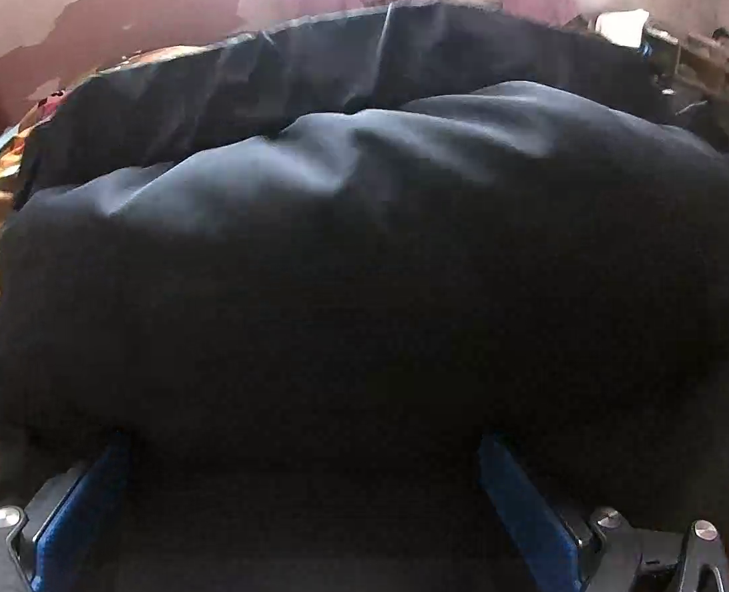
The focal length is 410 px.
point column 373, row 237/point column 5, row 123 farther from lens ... point column 5, row 123
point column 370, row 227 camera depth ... 8.2 cm
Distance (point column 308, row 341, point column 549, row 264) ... 5.3 cm
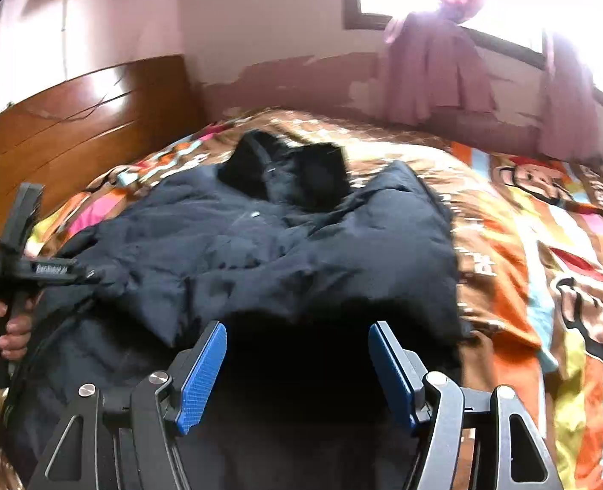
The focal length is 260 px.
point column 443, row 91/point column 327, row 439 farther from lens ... point column 443, row 91
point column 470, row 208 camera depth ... 35.0 cm
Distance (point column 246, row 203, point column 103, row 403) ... 38.5 cm
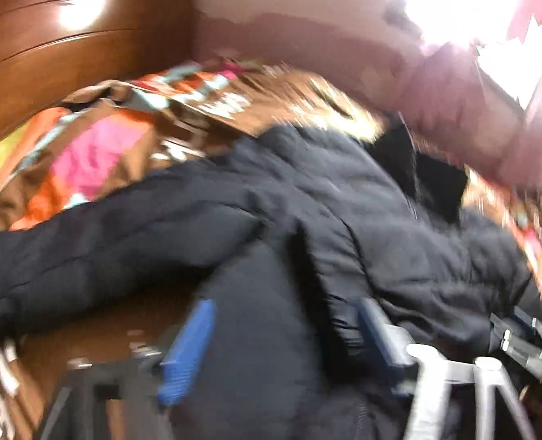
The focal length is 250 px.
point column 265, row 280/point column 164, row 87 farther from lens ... point column 164, row 87
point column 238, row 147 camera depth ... 31.9 cm
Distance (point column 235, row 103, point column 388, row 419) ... 65.7 cm
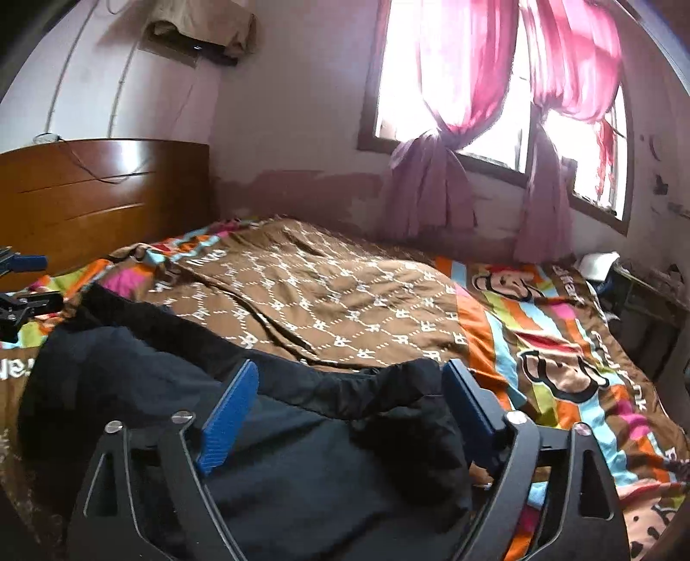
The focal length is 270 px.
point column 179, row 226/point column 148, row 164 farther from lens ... point column 179, row 226
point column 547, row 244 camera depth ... 105.0 cm
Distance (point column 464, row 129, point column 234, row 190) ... 131.0 cm
